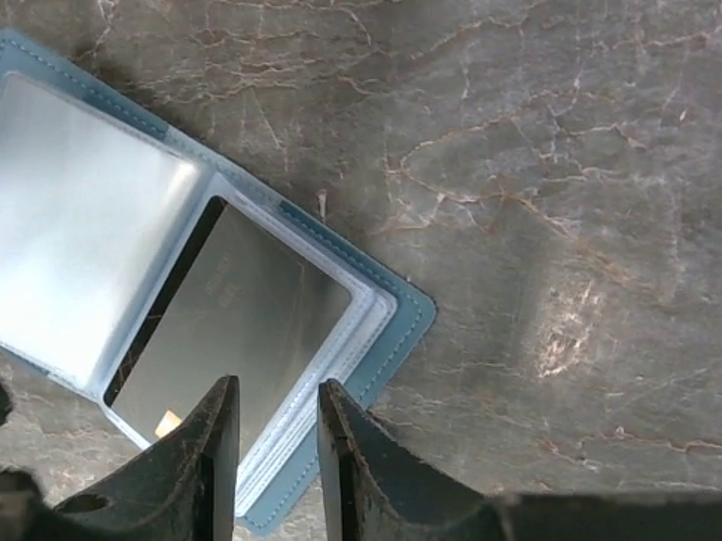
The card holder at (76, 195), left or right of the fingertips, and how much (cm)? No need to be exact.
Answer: left: 6
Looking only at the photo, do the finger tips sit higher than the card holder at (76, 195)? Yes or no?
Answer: no
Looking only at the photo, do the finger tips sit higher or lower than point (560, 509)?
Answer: higher
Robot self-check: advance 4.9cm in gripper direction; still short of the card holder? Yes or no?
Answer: yes
